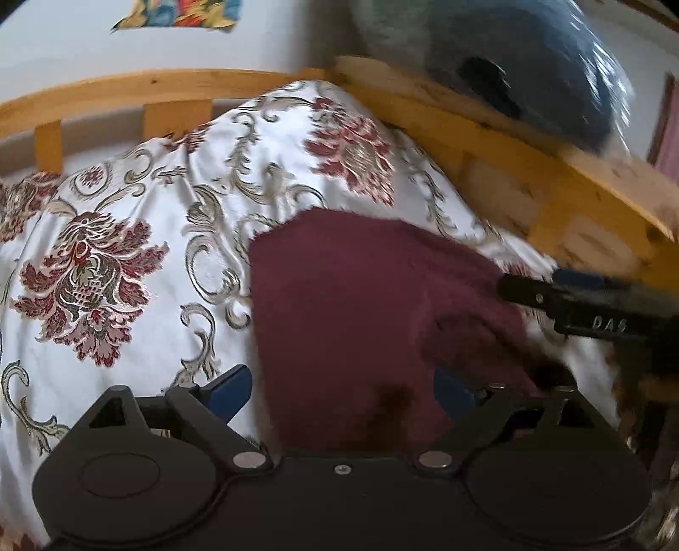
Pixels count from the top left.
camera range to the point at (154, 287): 252 millimetres
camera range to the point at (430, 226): 416 millimetres
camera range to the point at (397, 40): 379 millimetres
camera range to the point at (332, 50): 565 millimetres
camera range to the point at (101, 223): 264 millimetres
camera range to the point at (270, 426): 197 millimetres
